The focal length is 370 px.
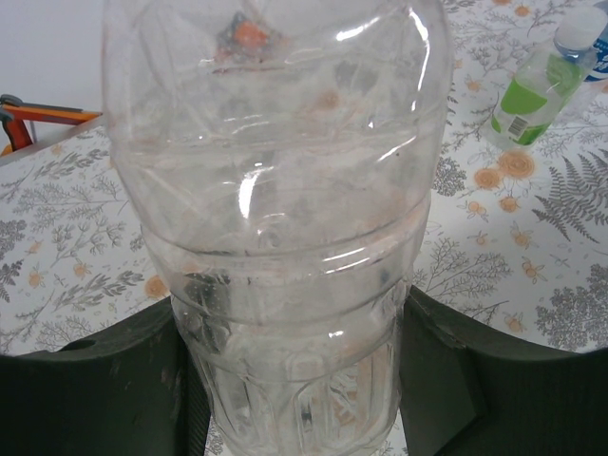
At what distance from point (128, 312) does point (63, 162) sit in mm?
259

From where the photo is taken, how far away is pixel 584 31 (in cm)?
32.0

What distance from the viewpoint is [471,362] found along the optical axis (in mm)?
63

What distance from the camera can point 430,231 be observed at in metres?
0.42

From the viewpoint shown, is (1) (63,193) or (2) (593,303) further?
(1) (63,193)

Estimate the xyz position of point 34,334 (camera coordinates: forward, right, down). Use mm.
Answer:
(424, -306, 122)

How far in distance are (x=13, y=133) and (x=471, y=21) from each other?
70.5cm

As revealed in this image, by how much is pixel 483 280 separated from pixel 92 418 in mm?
401

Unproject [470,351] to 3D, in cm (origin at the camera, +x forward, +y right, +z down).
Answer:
(6.8, 3.1, 2.2)

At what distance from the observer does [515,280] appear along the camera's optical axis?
387 mm

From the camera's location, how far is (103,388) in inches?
2.39

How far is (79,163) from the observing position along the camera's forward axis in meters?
0.52

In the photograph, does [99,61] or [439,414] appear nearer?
[439,414]

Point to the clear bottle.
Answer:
(285, 237)

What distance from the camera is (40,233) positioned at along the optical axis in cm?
48.1

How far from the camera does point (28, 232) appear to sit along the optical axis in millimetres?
484

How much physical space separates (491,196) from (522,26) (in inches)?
11.55

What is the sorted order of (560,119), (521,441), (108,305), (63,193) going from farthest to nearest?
(63,193), (560,119), (108,305), (521,441)
